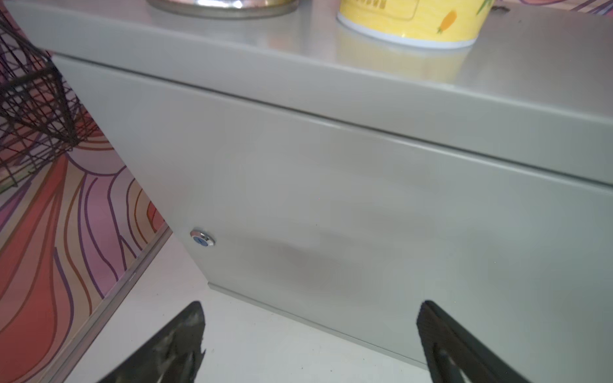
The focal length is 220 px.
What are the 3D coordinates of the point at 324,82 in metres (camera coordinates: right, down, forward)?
(0.007, -0.039, 0.084)

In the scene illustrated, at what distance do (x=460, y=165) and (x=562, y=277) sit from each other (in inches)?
3.55

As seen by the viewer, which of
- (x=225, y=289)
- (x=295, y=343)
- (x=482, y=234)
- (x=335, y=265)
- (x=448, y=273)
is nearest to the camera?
(x=482, y=234)

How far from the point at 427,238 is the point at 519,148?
61mm

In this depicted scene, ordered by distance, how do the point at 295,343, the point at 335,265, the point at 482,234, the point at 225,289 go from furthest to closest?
the point at 225,289, the point at 295,343, the point at 335,265, the point at 482,234

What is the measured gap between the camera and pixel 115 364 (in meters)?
0.30

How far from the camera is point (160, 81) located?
0.11m

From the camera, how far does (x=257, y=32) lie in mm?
94

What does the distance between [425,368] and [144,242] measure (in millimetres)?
529

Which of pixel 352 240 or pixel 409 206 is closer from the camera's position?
pixel 409 206

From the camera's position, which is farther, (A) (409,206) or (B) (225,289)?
(B) (225,289)

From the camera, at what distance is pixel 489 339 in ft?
0.60

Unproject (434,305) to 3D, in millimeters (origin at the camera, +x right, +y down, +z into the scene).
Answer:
(53, 44, 90)

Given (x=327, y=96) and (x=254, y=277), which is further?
(x=254, y=277)

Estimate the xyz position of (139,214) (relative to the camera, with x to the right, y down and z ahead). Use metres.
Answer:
(-0.314, 0.041, 0.422)

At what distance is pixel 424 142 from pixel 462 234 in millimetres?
58

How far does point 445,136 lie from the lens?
3.29 inches

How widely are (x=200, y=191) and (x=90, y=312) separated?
391mm

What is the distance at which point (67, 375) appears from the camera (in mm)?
295

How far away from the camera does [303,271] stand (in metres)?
0.21

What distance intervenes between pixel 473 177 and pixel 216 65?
0.384 ft

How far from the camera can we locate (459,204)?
0.10m

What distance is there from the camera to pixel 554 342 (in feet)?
0.52
